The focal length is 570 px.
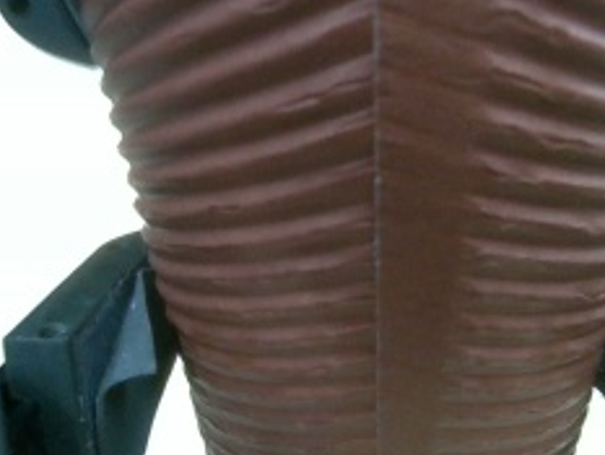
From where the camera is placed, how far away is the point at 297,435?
0.219 feet

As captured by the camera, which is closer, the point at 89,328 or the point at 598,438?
the point at 89,328

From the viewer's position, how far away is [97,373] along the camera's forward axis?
67 mm

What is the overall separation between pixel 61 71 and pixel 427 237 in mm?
314

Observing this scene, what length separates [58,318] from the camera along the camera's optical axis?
0.07 meters

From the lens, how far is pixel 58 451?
6.4cm

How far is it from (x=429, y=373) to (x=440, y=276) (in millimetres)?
12

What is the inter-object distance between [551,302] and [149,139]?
0.05 metres

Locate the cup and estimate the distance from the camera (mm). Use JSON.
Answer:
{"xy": [385, 232], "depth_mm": 53}

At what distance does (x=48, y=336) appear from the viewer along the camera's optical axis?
6.4 centimetres

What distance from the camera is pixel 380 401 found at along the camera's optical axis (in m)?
0.06

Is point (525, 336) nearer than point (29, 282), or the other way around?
point (525, 336)

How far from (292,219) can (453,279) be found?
17mm

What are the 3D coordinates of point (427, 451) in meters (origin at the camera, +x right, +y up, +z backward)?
(0.014, -0.026, -0.065)

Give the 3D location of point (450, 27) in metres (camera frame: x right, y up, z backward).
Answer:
(0.012, 0.016, -0.045)

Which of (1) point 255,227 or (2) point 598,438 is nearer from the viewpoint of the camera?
(1) point 255,227

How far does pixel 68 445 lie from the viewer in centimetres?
6.4

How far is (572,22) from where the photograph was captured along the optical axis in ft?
0.16
